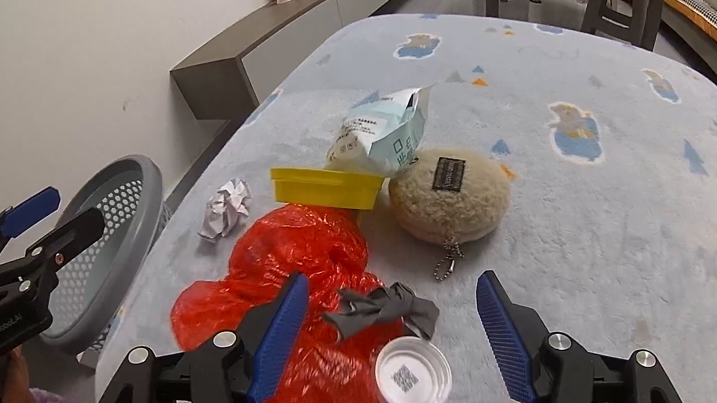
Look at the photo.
(1) Judging by the image, how wide do you think the yellow tub is? I need it in centimetres. Roughly is fine.
Solution: about 2 cm
(2) From where the camera stands, is the light blue patterned cloth at (648, 228) or the red bag closer?
Solution: the red bag
(3) Actual length of the yellow tub, please. I need it in centimetres. Roughly is fine.
Solution: about 6 cm
(4) How much is the distance from the red bag at (327, 390) to the white round lid at (415, 381)? I need it in centimetres. Roughly is fine.
Solution: about 5 cm
(5) Which object, the white round lid or the beige plush keychain, has more distance to the camera?
Solution: the beige plush keychain
